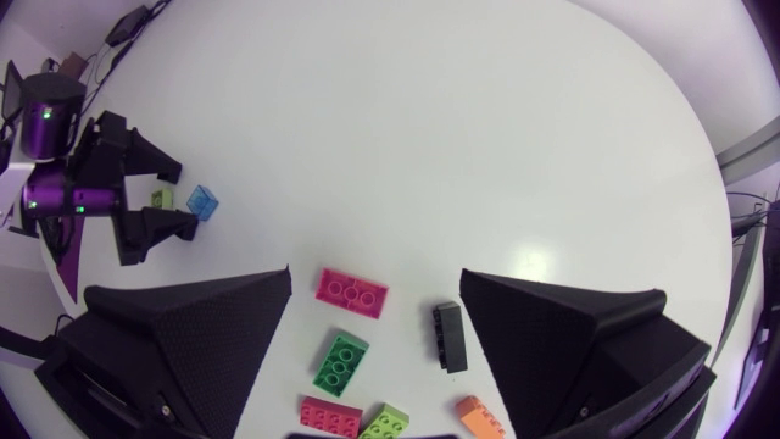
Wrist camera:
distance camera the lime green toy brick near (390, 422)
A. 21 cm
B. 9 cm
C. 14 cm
A
